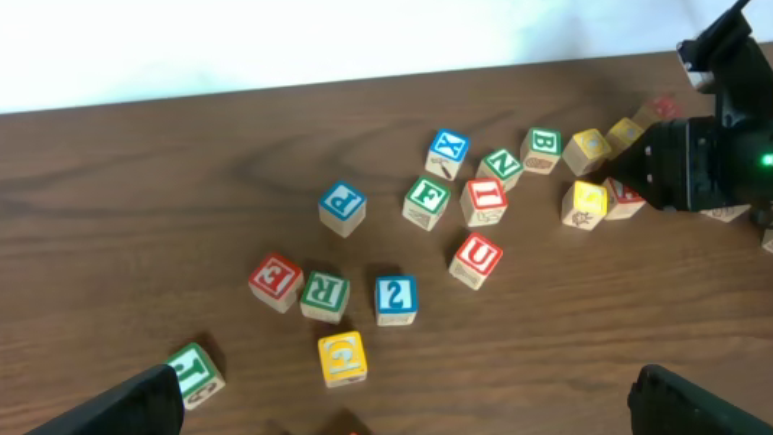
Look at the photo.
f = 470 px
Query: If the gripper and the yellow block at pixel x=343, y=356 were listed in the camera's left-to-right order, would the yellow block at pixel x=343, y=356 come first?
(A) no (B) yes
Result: (B) yes
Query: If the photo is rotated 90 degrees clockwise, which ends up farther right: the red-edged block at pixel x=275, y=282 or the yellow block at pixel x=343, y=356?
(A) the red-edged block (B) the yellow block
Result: (A) the red-edged block
